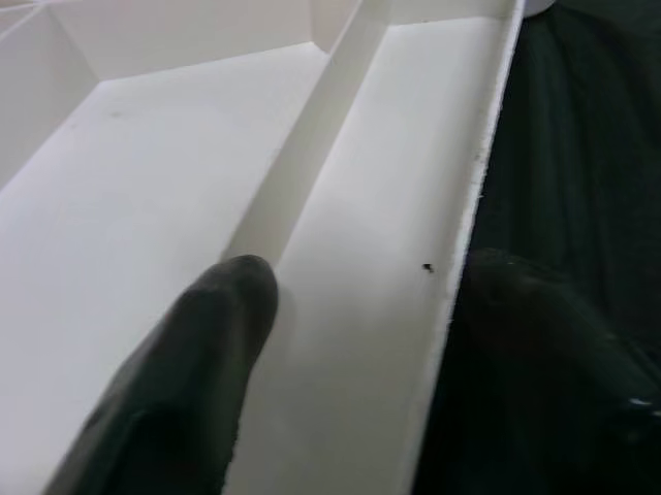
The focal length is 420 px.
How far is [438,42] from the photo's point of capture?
0.608 ft

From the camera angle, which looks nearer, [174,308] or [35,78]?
[174,308]

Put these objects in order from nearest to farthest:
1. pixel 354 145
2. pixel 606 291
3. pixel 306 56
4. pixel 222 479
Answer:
pixel 222 479 < pixel 606 291 < pixel 354 145 < pixel 306 56

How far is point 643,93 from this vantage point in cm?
15.9

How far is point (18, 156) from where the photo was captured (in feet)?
0.73

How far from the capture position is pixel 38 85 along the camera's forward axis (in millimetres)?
234

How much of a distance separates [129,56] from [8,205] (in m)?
0.10

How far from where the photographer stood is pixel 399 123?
0.16 metres

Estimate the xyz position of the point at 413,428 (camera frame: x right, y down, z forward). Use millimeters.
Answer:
(12, 28, 63)

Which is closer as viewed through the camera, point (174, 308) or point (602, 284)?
point (174, 308)

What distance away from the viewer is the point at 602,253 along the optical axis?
124 mm

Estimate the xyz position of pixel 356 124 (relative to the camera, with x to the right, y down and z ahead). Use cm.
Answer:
(0.8, -4.8, 16.6)

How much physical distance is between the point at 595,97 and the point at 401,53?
0.08m

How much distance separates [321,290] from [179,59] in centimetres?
18.6

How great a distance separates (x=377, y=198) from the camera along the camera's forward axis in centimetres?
14.1

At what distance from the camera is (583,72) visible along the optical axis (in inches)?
6.73

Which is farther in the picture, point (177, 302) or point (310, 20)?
point (310, 20)

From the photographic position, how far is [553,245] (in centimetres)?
13.0

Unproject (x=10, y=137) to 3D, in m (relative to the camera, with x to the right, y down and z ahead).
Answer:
(-0.174, -0.058, 0.222)

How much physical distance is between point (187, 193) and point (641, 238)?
159mm

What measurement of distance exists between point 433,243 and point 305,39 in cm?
13.9

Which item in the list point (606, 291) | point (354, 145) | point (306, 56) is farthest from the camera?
point (306, 56)

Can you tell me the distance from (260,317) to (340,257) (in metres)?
0.05
